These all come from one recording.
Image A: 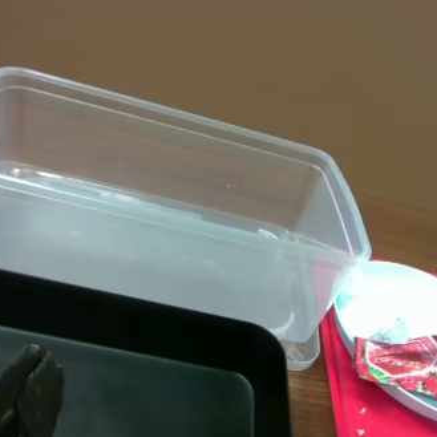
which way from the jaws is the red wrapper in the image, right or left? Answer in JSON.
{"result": "right"}
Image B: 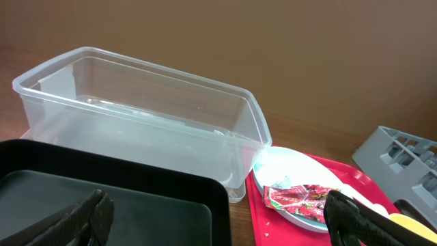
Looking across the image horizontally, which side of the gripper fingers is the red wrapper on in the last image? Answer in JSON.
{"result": "right"}
